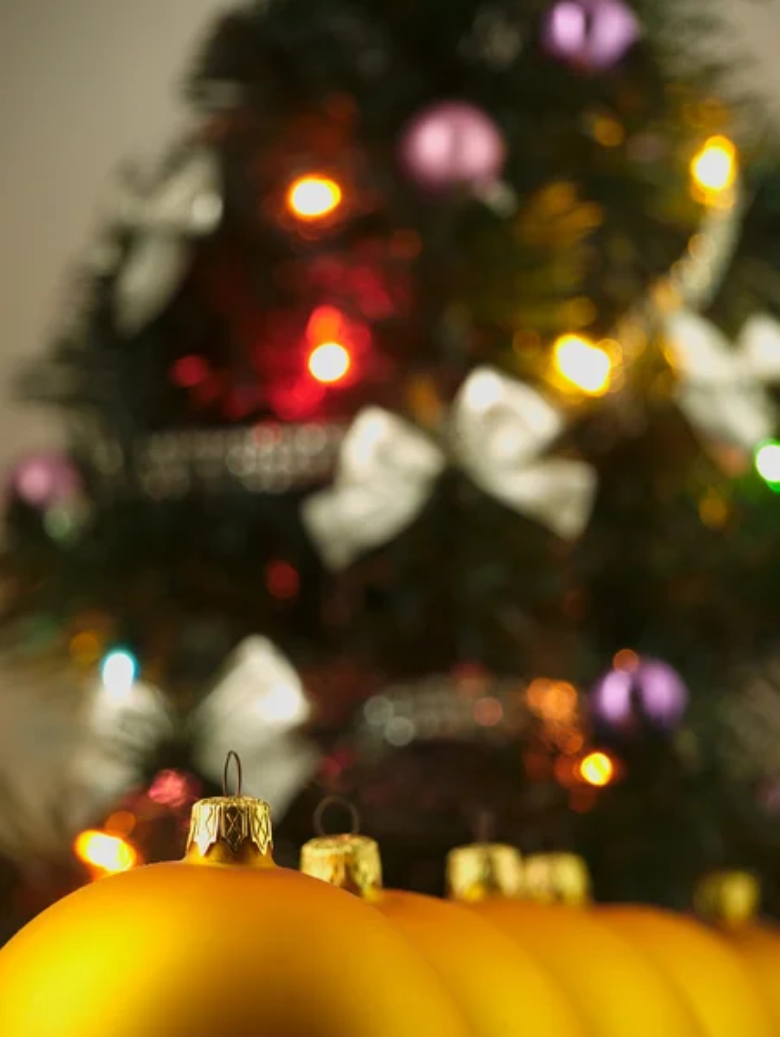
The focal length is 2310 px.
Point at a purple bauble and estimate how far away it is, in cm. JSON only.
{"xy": [452, 147], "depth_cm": 86.1}
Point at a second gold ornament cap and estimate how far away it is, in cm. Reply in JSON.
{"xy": [345, 863], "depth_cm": 49.9}
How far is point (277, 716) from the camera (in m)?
0.789
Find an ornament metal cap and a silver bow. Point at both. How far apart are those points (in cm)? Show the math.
Ornament metal cap: at (230, 828), depth: about 46.6 cm
Silver bow: at (473, 445), depth: about 84.0 cm
Gap across the image: about 10.9 cm
Depth gap = 84.0 - 46.6 = 37.4 cm
Distance = sqrt(gap across the image^2 + depth gap^2) = sqrt(10.9^2 + 37.4^2) = 39.0 cm
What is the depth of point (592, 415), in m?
0.917
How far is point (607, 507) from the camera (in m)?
0.902
